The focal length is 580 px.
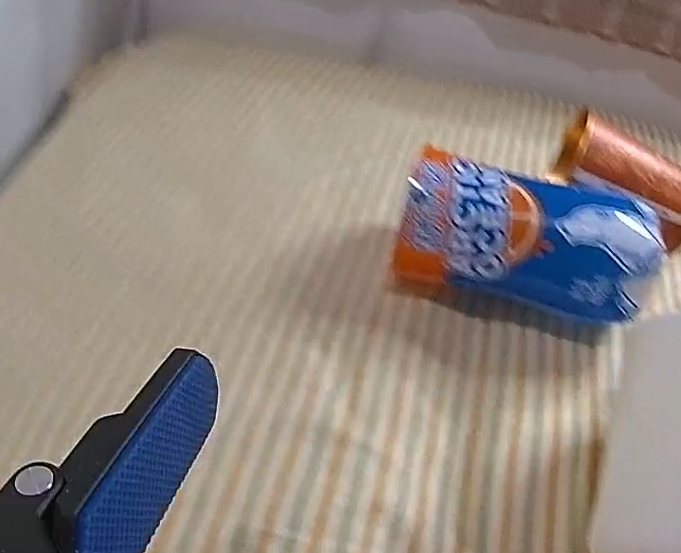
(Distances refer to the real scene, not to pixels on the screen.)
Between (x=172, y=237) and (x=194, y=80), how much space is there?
166 mm

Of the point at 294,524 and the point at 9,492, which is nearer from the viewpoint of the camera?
the point at 9,492

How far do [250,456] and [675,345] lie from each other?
0.558ft

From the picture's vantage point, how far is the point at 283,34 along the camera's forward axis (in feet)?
1.53

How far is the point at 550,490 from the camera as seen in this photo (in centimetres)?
22.1

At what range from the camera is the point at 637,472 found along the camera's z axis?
172 mm

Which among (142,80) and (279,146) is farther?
(142,80)

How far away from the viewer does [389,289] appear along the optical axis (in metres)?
0.29

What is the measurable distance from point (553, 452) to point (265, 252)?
171mm

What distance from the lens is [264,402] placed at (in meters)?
0.24

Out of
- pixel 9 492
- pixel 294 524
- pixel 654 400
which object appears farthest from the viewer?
pixel 294 524

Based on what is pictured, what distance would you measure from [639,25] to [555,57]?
0.07 metres

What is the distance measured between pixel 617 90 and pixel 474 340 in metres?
0.29

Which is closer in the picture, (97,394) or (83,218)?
(97,394)

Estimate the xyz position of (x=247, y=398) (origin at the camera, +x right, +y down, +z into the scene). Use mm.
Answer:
(-41, 52, 246)

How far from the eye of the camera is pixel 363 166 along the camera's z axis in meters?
0.35

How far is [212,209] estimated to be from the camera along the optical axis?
1.048ft

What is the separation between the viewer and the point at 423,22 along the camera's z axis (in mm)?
430

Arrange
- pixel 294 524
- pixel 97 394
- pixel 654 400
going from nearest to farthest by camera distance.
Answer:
pixel 654 400, pixel 294 524, pixel 97 394

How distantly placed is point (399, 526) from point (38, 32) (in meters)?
0.40

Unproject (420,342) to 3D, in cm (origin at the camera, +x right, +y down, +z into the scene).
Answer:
(3.7, 3.1, 27.2)

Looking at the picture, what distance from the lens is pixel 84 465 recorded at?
8.1 centimetres

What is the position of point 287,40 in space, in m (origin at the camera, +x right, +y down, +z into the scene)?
(-0.050, -0.198, 0.468)
